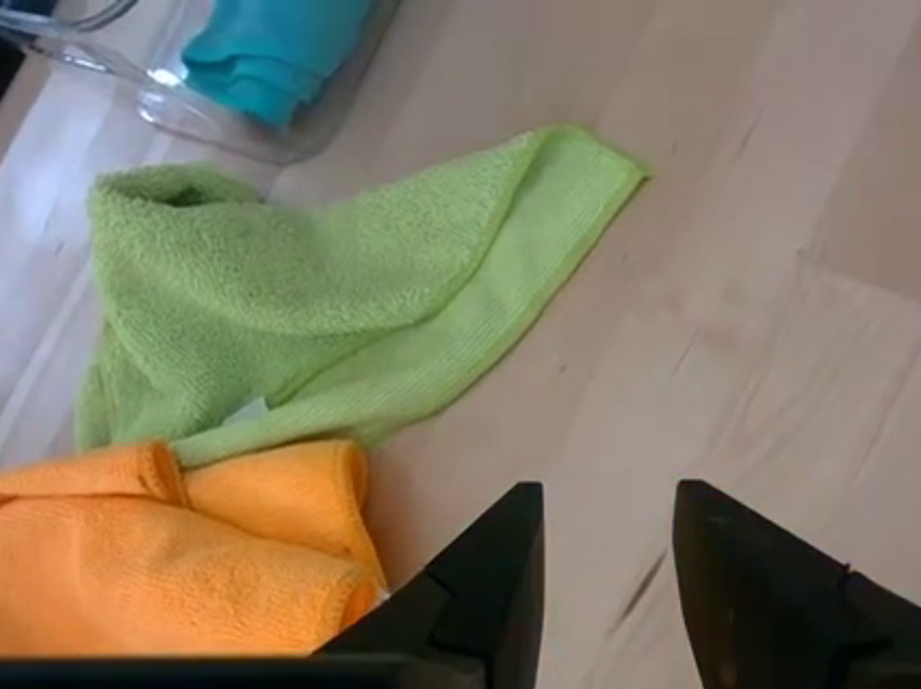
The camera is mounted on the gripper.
Operator: Which side of centre, left or right, is the only one the orange towel seen at 102,553 is absent from?
1) right 2) left
Robot: 1)
Operator: If you pull the orange towel seen at 102,553 toward the centre of the photo, on which side of it are you, left or right?
1) right 2) left
Robot: 1)
